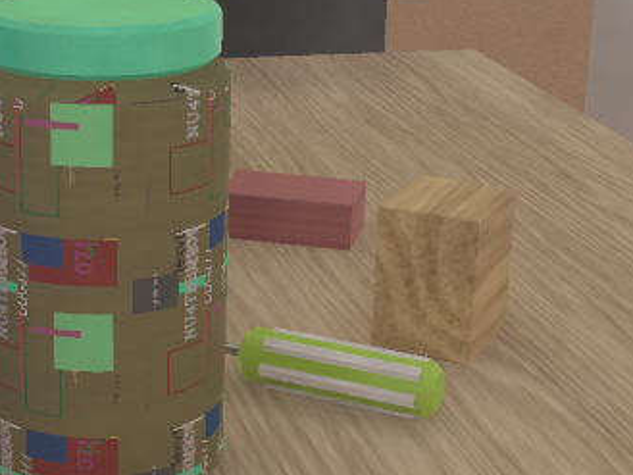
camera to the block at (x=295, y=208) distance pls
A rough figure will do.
0.71 metres.

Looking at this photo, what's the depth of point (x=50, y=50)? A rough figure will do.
0.44 metres.

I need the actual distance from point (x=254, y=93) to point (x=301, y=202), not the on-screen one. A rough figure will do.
0.27 metres.

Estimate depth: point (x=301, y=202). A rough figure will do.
0.71 metres.

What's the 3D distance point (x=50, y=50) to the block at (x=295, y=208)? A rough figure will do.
0.29 metres.

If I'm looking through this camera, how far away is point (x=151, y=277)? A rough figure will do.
0.46 metres.

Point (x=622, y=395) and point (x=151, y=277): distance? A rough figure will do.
0.20 metres.

